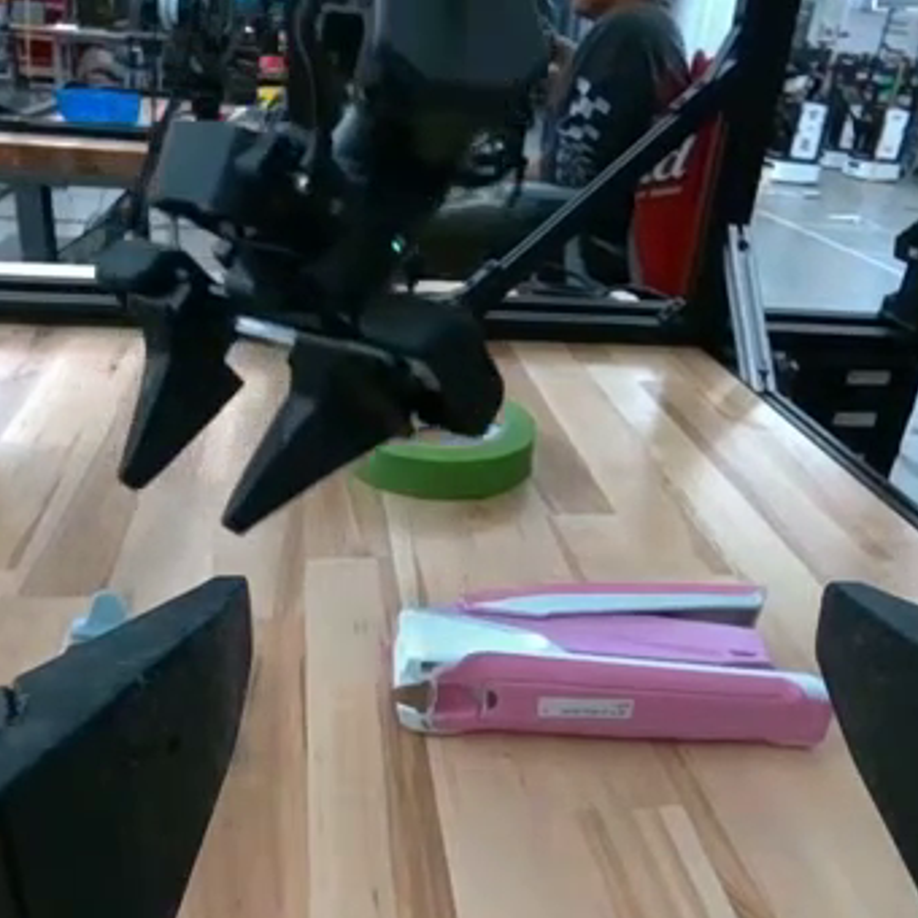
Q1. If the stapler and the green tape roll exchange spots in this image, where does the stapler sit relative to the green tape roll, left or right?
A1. Left

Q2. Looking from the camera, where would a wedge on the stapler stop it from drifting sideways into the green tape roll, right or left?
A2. Left

